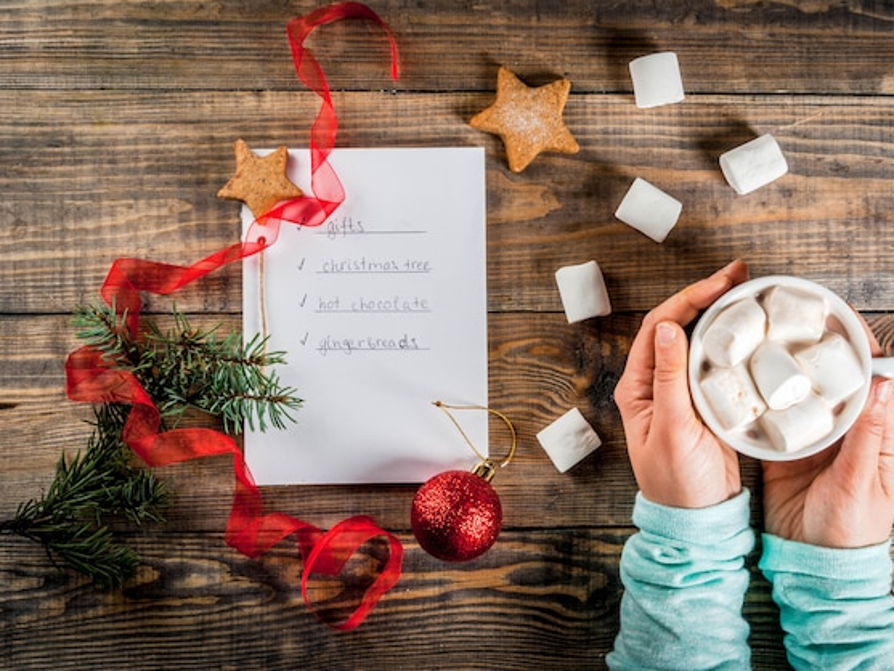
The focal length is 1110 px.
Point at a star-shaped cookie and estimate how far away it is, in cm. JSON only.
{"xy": [527, 119], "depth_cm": 67.2}
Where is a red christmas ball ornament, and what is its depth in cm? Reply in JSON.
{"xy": [461, 504], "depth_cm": 62.7}
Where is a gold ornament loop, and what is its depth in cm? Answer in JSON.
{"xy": [485, 461], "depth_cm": 68.1}
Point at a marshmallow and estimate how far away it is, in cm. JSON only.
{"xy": [832, 368], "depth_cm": 58.7}
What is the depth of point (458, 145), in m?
0.688
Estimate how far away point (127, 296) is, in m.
0.681
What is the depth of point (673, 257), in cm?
68.8
